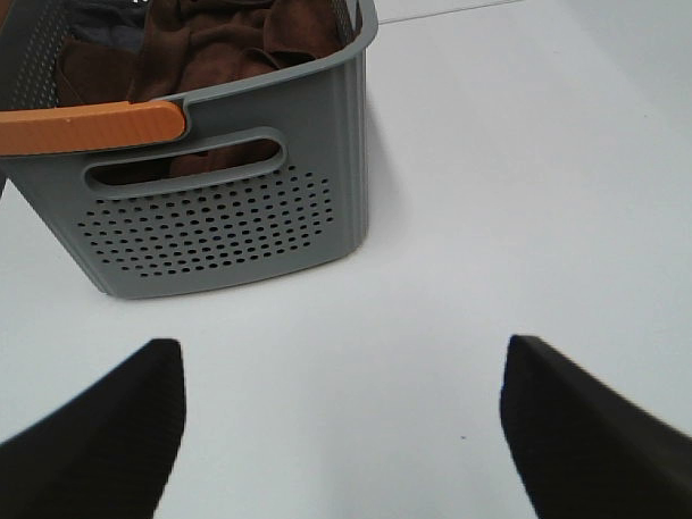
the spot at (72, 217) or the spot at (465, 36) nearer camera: The spot at (72, 217).
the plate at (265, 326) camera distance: No plate in this image.
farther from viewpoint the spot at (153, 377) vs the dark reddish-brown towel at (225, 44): The dark reddish-brown towel at (225, 44).
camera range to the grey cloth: 535mm.
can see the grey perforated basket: Yes.
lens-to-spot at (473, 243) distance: 467mm.
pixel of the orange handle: (84, 125)
